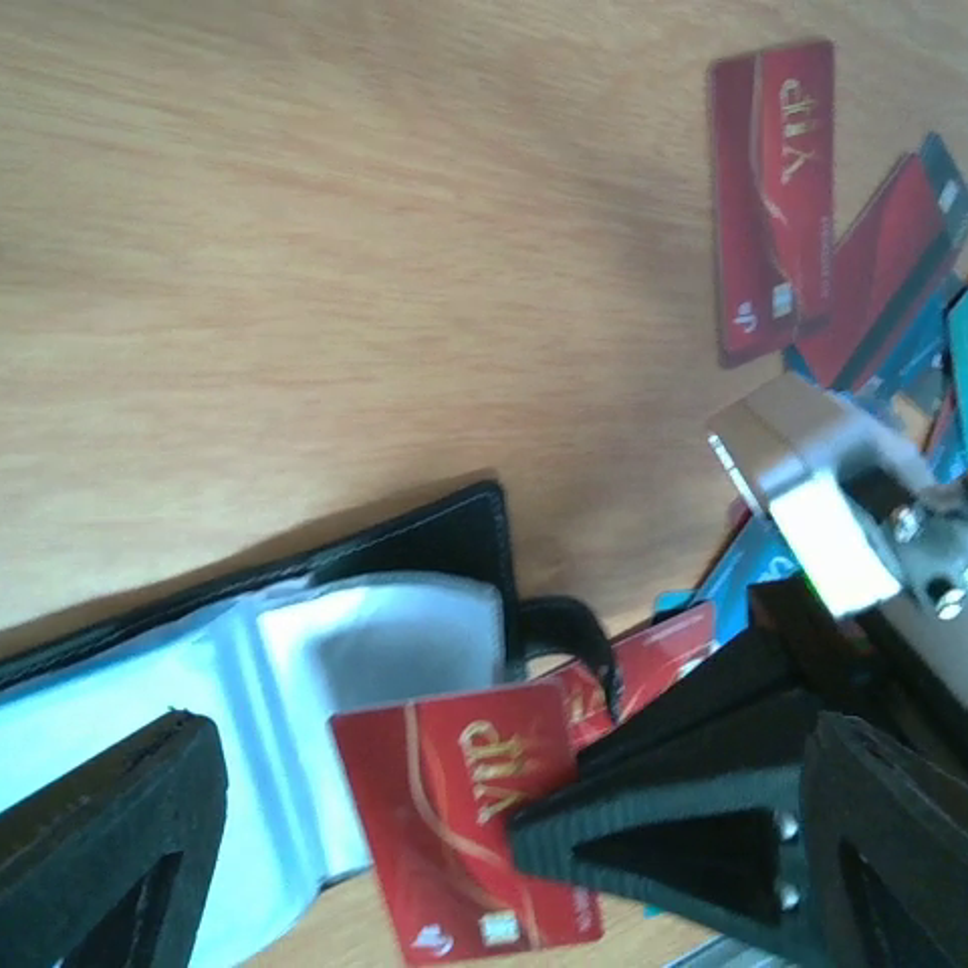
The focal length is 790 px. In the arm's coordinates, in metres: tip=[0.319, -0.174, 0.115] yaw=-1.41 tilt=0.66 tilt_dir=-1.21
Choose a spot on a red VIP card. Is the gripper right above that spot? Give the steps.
Red VIP card: pixel (771, 95)
Spot straight below the gripper: (228, 506)
Offset right in the image ≈ 0.169 m
Offset up in the image ≈ 0.095 m
Image right, in the arm's axes = (cos(yaw), sin(yaw)) = (cos(-1.41), sin(-1.41)) = (0.160, -0.987)
Image up, in the arm's axes = (-sin(yaw), cos(yaw)) = (0.987, 0.160)
Move = offset right · image right + offset up · image up = 0.169 · (0.160, -0.987) + 0.095 · (0.987, 0.160) = (0.121, -0.152) m
Goal = tip + move = (0.319, -0.174) + (0.121, -0.152) = (0.440, -0.326) m
Distance to move = √(0.121² + (-0.152)²) = 0.194 m
Lined up (within 0.02 m)? 0.194 ≥ 0.02, so no
